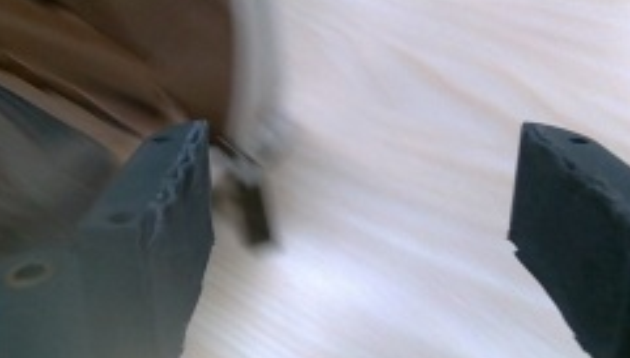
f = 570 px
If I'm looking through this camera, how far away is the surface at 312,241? The camera is 8.8 in from the surface at 312,241.
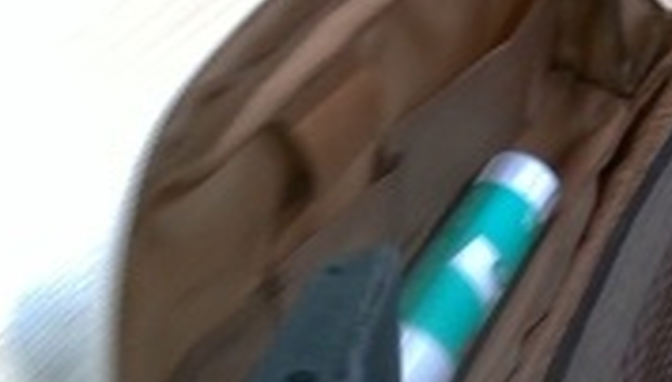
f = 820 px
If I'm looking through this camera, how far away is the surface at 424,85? The camera is 7.8 in from the surface at 424,85.
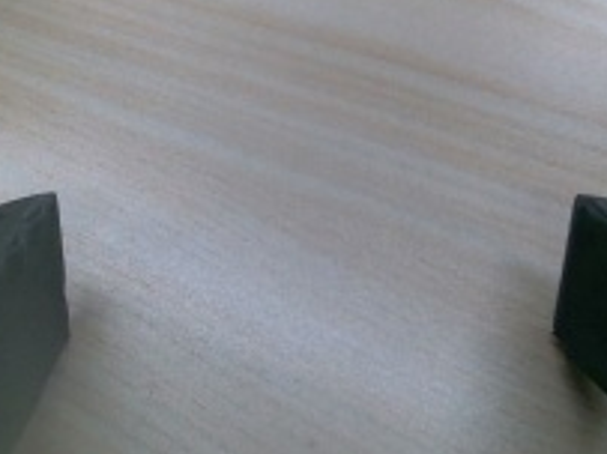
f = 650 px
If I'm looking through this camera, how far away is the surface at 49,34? The camera is 6.6 in from the surface at 49,34.
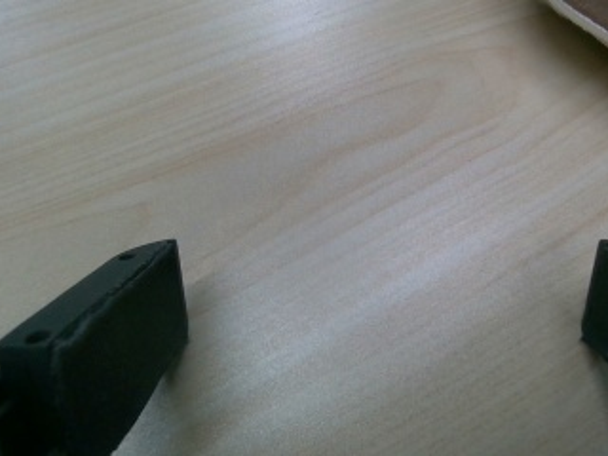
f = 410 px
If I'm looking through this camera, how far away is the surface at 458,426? The camera is 3.4 in from the surface at 458,426.
